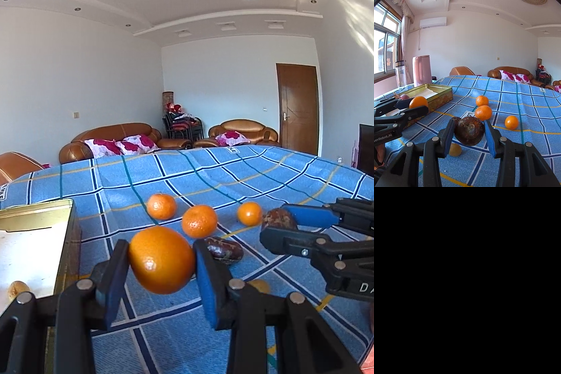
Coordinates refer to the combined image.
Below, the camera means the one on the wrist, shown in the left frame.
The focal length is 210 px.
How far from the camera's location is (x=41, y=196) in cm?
35.4

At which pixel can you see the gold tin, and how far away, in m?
[38, 207], 0.256 m

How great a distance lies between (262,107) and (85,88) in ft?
10.943

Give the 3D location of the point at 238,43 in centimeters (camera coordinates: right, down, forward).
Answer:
(121.1, -304.5, 355.5)

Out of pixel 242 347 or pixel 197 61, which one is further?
pixel 197 61

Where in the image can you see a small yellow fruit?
(18, 288)

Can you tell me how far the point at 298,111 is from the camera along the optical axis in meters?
3.645

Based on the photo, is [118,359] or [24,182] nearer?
[118,359]

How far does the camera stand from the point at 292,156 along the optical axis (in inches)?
20.70

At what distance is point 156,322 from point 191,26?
438.5 centimetres

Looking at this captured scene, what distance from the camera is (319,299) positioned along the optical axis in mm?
149

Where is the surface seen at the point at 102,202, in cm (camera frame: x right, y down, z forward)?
(-16.2, 3.0, 37.3)

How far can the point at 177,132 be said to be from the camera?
4.076 m

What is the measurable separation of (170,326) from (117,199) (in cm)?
28.3

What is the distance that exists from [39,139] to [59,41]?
1.480 m

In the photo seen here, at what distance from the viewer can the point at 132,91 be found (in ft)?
11.561

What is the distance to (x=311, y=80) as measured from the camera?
10.768ft

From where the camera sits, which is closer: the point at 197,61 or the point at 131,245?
the point at 131,245

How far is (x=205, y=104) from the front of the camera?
13.942ft
